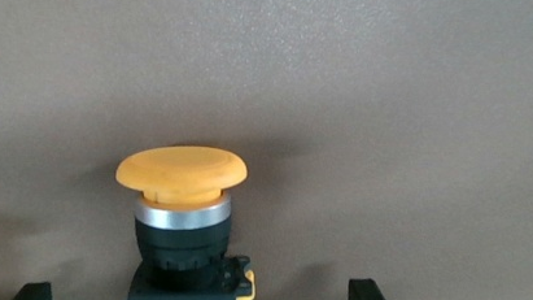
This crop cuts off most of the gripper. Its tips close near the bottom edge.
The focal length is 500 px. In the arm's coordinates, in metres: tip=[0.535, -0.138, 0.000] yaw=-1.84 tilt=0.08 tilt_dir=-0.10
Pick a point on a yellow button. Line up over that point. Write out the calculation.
Yellow button: at (180, 222)
Where the gripper would land: (200, 290)
Error right in the picture ≈ -0.004 m
Error up in the picture ≈ 0.026 m
Picture right, in the arm's axes = (cos(yaw), sin(yaw)) = (cos(-1.84), sin(-1.84)) = (-0.266, -0.964)
Picture up, in the arm's axes = (-sin(yaw), cos(yaw)) = (0.964, -0.266)
Move = error right × picture right + error up × picture up = -0.004 × (-0.266, -0.964) + 0.026 × (0.964, -0.266) = (0.026, -0.003) m
Goal = tip + move = (0.535, -0.138) + (0.026, -0.003) = (0.561, -0.141) m
Distance to move = √(0.026² + (-0.003)²) = 0.026 m
Lined up to begin with (within 0.02 m)? 0.026 ≥ 0.02, so no
